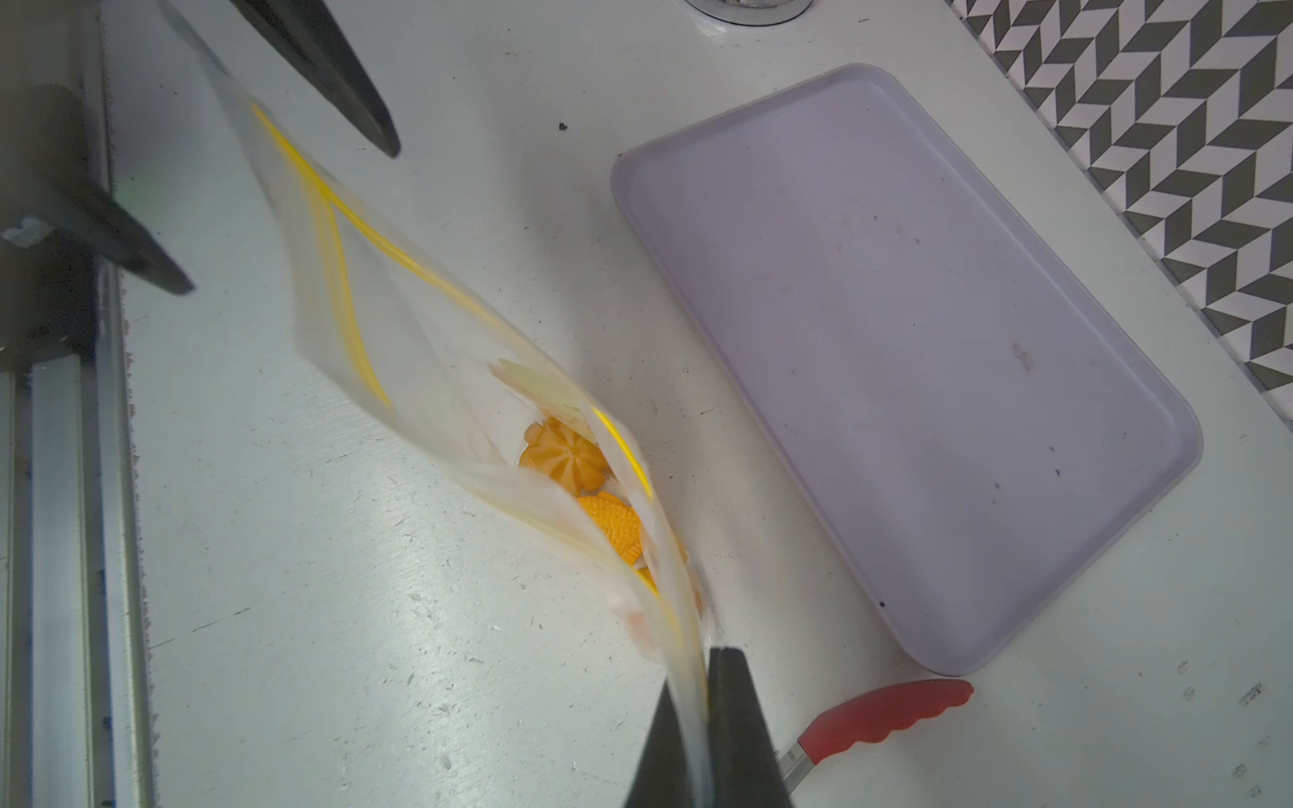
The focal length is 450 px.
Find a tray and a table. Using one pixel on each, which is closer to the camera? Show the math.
Tray: at (909, 350), depth ≈ 32.1 cm
Table: at (349, 630), depth ≈ 22.9 cm
Depths: 22.9 < 32.1
Closer: table
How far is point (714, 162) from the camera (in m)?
0.362
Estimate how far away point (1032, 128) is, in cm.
40.3
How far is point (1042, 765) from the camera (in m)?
0.239
